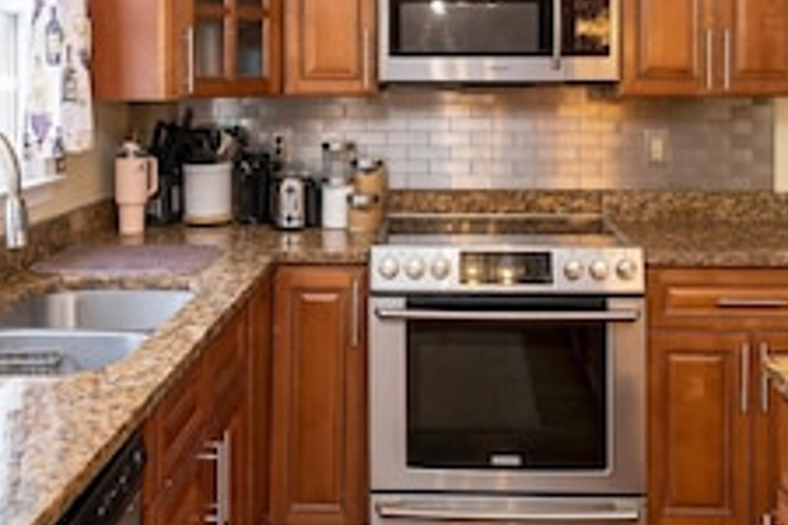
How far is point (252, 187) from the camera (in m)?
3.650
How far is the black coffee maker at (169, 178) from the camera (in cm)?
365.2
